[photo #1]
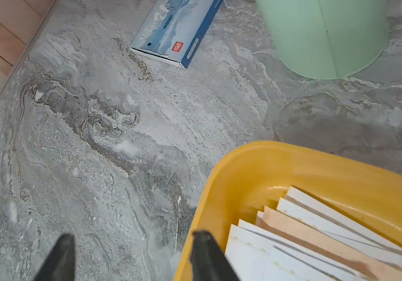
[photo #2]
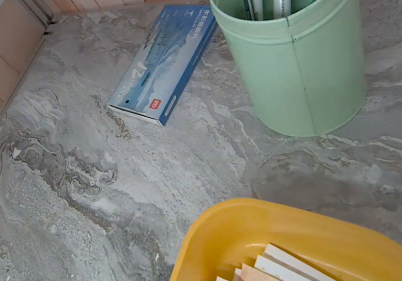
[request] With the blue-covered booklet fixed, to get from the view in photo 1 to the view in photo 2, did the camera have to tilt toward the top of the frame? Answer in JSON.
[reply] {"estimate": "yes"}
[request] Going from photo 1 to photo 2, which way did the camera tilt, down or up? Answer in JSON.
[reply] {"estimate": "up"}
